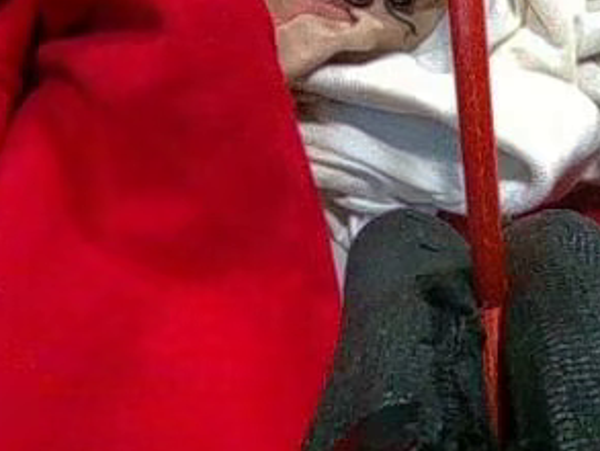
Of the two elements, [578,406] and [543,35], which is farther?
[543,35]

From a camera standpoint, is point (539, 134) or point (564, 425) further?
point (539, 134)

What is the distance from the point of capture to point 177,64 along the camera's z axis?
0.241 metres

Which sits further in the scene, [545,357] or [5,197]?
[5,197]

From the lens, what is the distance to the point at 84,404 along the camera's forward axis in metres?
0.211

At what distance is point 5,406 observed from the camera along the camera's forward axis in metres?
0.210

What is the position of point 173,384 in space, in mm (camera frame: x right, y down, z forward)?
(-30, 39, 217)

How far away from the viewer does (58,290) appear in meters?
0.232

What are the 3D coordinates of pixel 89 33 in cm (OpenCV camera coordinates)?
(-6.3, -5.9, 26.8)

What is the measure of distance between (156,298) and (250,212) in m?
0.034

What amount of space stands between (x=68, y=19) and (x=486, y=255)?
0.223 meters

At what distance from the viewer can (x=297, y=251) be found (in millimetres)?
235

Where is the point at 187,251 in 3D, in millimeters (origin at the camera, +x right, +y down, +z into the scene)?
(-30, 7, 240)

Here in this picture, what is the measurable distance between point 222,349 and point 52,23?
0.125 m

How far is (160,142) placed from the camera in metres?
0.245

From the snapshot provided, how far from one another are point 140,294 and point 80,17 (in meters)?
0.093

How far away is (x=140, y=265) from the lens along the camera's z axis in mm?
241

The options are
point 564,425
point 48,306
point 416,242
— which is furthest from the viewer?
point 48,306

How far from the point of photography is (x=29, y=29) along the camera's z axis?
0.922ft

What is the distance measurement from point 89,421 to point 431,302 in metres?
0.152

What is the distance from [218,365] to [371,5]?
0.129m

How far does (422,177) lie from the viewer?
254mm

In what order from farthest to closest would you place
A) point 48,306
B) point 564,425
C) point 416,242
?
1. point 48,306
2. point 416,242
3. point 564,425
